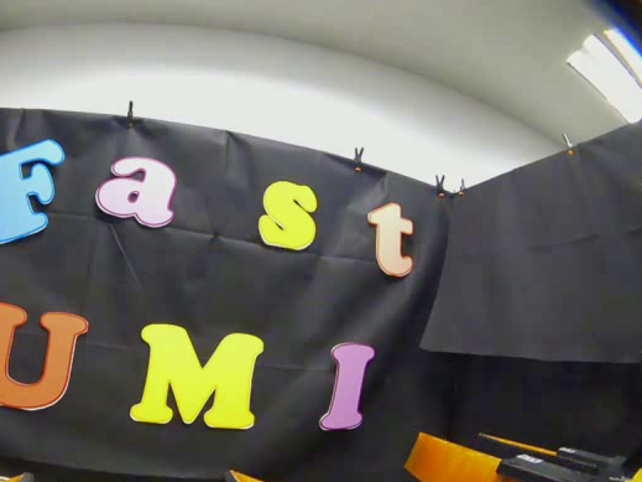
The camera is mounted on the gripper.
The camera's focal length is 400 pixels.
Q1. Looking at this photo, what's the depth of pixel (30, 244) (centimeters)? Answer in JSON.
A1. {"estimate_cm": 84.7}

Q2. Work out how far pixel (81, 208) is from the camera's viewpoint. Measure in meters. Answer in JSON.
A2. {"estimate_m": 0.946}

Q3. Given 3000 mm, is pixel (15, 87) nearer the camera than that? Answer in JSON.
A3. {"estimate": true}

